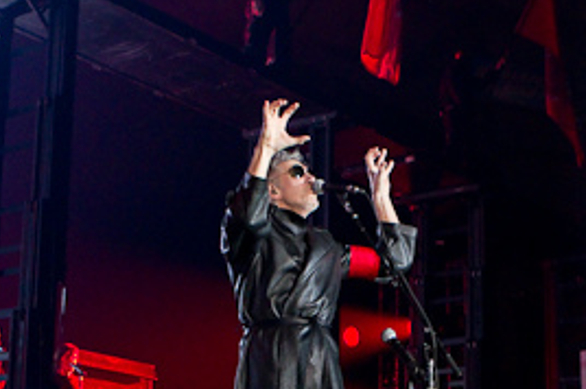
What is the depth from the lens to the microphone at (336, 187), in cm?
357.4
